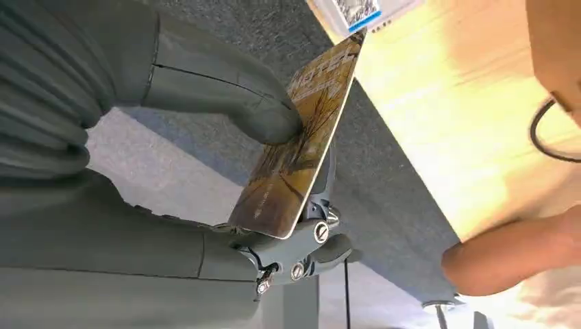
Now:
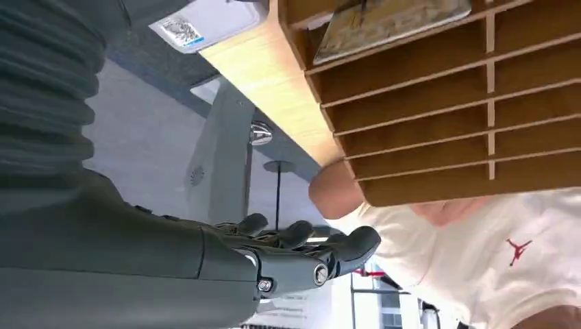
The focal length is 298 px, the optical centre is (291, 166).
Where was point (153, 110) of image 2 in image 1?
[221, 199]
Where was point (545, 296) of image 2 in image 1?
out of view
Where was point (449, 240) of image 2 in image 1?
out of view
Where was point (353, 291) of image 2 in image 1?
out of view
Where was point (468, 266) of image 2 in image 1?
out of view
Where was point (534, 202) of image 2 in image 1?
out of view
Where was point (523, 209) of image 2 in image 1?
out of view
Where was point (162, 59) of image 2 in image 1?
[234, 149]
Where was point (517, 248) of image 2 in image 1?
out of view
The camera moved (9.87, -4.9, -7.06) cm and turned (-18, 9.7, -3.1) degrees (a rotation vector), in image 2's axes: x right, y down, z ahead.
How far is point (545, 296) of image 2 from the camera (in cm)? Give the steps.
Match in image 1: out of view, so can't triangulate
Estimated depth ≈ 51.5 cm
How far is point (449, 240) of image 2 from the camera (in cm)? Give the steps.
Match in image 1: out of view, so can't triangulate
Estimated depth ≈ 55.7 cm
